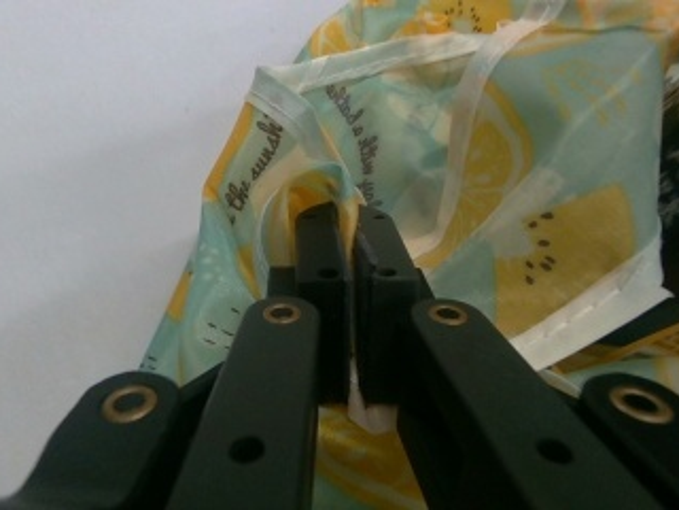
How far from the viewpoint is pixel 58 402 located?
0.12 m

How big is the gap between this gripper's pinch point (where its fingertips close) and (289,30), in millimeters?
135

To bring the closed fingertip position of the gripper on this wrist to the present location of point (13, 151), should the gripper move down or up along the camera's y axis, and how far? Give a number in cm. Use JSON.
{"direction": "up", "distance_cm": 3.6}

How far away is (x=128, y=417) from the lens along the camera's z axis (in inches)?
2.21

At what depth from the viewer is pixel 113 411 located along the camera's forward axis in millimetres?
57

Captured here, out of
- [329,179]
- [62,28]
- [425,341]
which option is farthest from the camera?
[62,28]

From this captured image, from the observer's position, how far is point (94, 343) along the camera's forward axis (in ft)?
0.41

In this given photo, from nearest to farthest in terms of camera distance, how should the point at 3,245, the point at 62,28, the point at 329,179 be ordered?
the point at 329,179 < the point at 3,245 < the point at 62,28

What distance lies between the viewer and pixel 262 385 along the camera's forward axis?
0.06 metres

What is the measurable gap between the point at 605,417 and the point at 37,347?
130mm

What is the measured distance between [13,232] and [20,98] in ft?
0.17

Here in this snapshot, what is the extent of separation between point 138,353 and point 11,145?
0.08 m

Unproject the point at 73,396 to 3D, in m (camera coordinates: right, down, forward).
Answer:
(-0.071, 0.037, 0.117)

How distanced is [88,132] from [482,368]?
14.9cm

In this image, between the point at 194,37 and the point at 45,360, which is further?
the point at 194,37

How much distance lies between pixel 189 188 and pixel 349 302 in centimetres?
9.1

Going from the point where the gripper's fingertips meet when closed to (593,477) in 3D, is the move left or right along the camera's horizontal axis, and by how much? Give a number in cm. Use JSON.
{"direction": "right", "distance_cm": 2.3}

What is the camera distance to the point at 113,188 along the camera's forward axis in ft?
0.48

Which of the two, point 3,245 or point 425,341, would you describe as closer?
point 425,341

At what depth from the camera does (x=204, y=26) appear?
188 millimetres

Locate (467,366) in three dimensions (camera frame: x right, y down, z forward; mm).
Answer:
(17, 15, 64)

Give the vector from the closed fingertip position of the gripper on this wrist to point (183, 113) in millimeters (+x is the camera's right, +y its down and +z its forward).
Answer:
(-59, -54, 53)

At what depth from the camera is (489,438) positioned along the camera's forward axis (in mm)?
52

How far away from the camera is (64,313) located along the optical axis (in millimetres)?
125

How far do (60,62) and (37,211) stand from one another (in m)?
0.06

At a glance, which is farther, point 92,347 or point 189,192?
point 189,192

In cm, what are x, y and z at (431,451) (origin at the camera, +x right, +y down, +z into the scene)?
(1.4, 3.0, 7.1)
